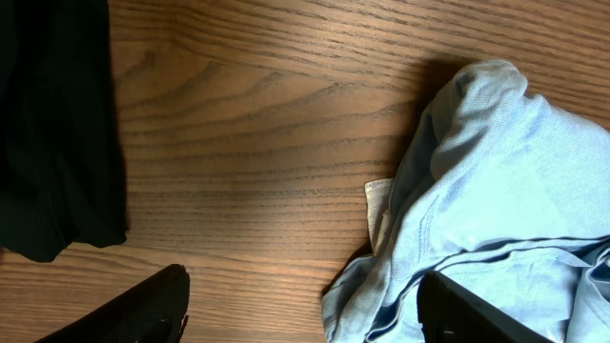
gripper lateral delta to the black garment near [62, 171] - 4.6 inches left
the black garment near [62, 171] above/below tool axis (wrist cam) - 0.3 inches up
